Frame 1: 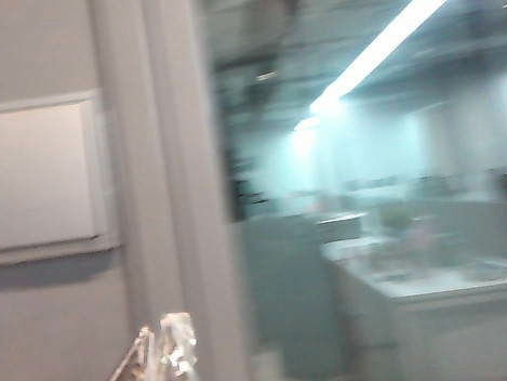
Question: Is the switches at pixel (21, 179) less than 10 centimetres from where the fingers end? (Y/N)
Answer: N.

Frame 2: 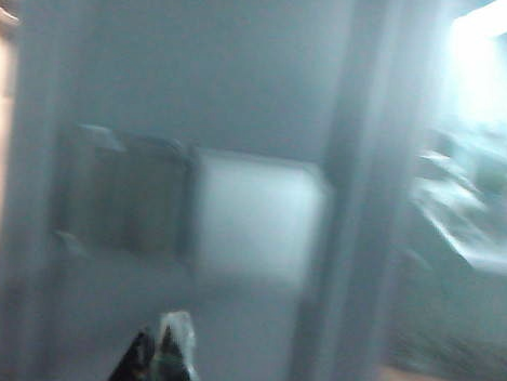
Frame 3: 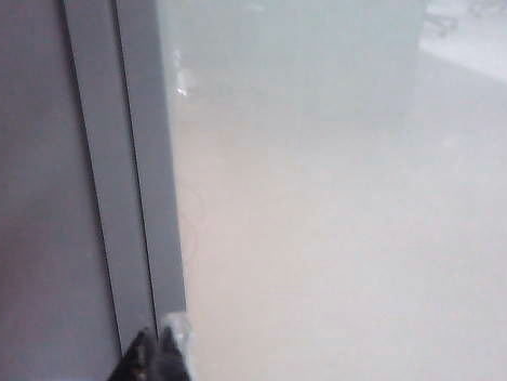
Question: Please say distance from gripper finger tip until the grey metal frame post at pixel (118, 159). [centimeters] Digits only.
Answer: 24.3

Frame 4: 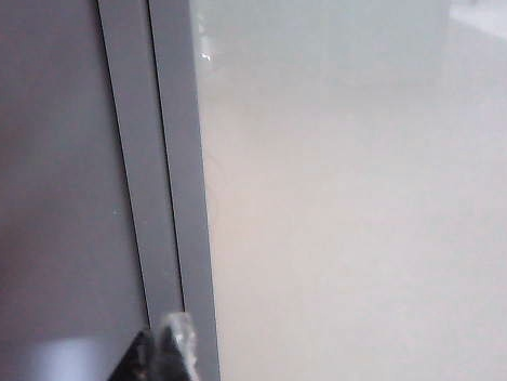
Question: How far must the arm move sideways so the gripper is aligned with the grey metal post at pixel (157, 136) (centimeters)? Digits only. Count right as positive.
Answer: -2.8

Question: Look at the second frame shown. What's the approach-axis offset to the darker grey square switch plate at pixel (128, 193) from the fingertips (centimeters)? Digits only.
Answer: 23.7

